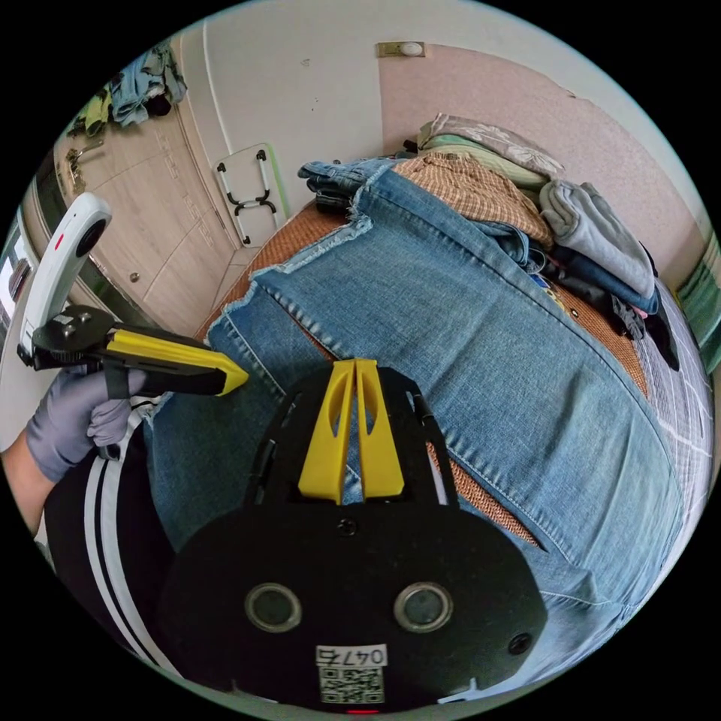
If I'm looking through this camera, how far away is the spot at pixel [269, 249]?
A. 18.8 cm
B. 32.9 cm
B. 32.9 cm
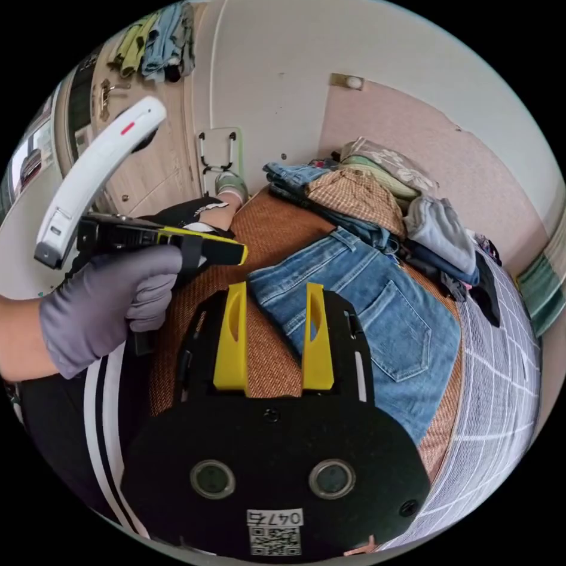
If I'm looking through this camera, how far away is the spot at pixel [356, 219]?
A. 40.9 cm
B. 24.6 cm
A. 40.9 cm
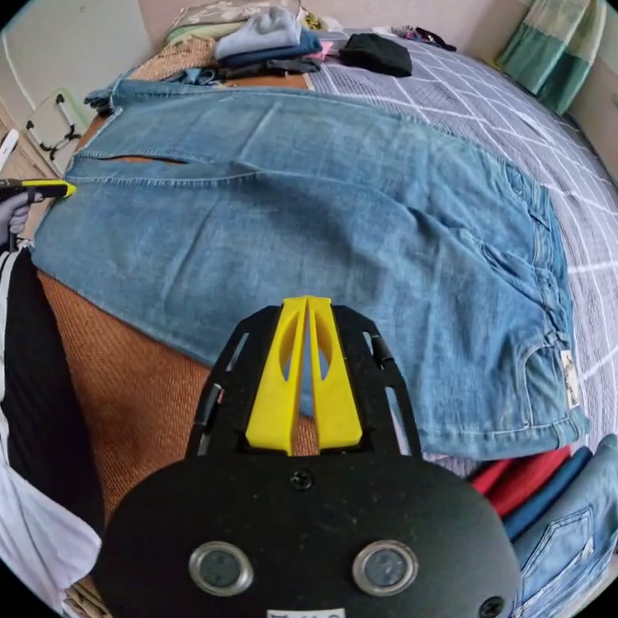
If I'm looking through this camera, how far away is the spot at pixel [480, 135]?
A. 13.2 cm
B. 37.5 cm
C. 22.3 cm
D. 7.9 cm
B. 37.5 cm
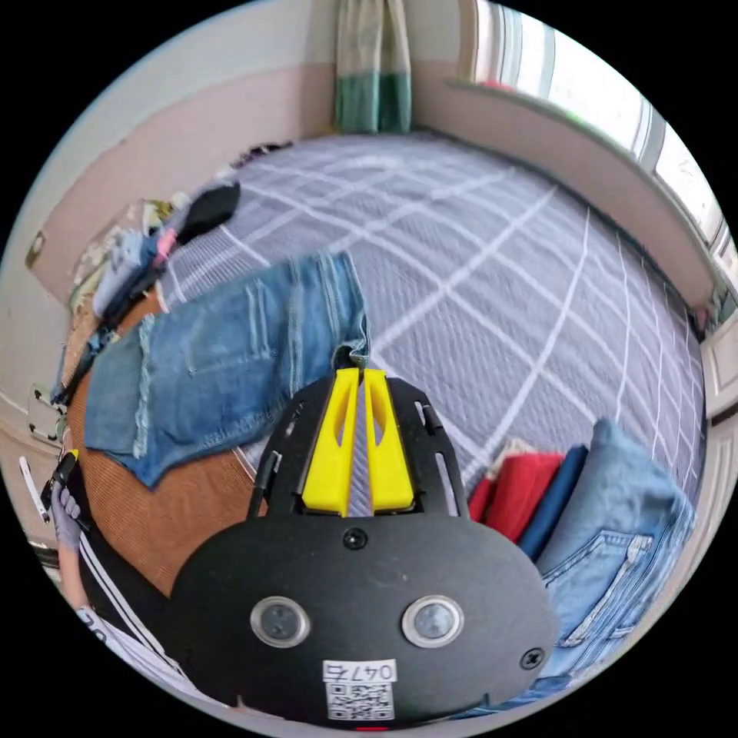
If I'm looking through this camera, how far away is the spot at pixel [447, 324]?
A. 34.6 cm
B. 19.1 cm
A. 34.6 cm
